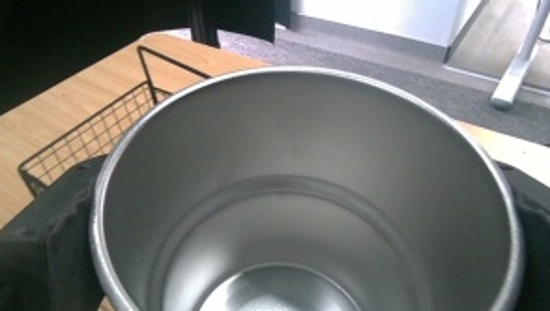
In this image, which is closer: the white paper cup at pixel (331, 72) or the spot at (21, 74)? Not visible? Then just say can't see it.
can't see it
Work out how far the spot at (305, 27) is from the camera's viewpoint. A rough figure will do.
Roughly 2.2 m.
